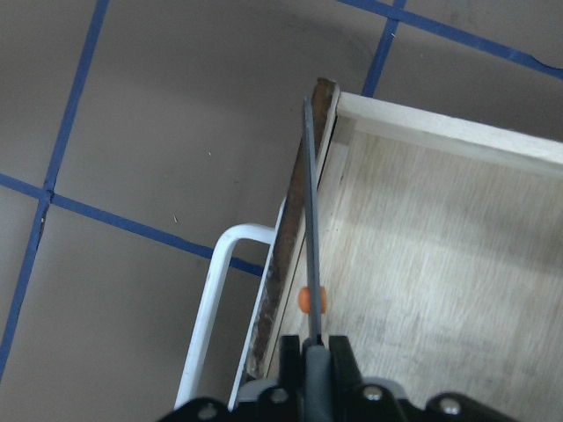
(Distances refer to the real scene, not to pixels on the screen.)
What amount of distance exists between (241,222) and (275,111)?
0.100 metres

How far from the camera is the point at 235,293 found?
36.2 cm

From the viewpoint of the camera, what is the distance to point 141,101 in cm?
34.9

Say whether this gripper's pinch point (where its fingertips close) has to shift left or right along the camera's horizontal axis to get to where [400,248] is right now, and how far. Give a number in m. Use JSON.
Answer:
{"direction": "right", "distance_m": 0.057}

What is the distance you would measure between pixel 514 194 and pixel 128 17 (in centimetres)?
32.3

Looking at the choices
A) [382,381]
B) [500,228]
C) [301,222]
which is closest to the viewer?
[382,381]

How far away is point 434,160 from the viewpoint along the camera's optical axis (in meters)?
0.232

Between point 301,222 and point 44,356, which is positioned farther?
point 44,356

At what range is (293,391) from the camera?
4.47 inches

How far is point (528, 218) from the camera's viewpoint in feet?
0.751

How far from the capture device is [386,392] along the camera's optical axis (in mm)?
114

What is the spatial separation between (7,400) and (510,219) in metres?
0.445

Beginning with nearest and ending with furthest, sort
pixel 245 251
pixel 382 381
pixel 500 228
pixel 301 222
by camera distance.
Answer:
1. pixel 382 381
2. pixel 301 222
3. pixel 500 228
4. pixel 245 251

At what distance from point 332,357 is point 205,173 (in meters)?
0.243

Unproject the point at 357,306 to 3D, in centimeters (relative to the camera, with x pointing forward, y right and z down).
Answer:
(24.5, 4.5, 5.6)

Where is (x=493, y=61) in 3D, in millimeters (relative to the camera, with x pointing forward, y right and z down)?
(338, 175, -125)

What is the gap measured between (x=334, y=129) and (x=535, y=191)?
0.121 metres

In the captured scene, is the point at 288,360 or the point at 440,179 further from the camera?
the point at 440,179

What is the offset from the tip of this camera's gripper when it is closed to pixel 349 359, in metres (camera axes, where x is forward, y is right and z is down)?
(-0.023, 0.010, -0.008)

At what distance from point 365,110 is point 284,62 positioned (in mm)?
174

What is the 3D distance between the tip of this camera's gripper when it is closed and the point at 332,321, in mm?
89

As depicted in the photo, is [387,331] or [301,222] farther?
[387,331]

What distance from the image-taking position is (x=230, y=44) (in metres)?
0.343

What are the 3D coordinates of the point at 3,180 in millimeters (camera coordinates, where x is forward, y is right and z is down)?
(358, -246, -28)

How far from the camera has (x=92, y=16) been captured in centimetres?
34.4

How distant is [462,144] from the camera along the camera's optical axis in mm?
197

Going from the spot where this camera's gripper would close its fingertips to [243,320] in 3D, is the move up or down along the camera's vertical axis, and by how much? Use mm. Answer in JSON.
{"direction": "down", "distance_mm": 38}
